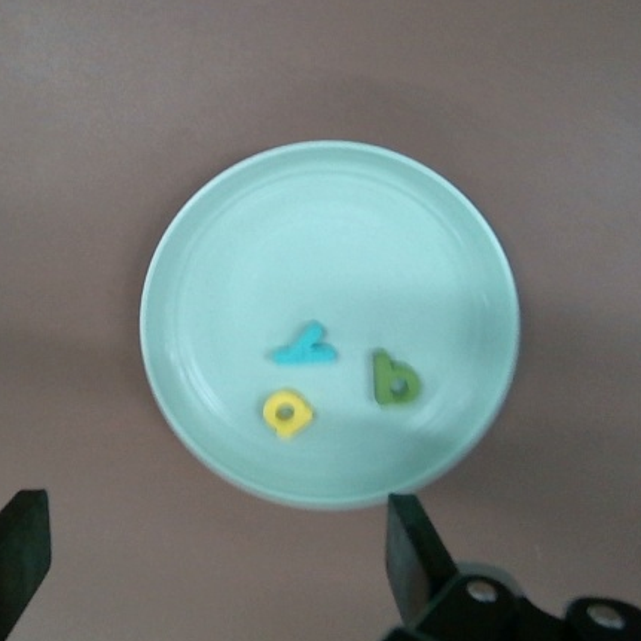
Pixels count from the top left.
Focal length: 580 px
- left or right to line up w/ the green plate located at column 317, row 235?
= right
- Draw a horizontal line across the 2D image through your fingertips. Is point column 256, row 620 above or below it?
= below
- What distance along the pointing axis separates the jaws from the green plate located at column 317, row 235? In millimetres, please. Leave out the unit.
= 161
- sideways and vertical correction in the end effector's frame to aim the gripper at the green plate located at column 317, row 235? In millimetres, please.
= right by 43 / up by 75
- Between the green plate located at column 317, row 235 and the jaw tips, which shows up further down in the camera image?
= the jaw tips
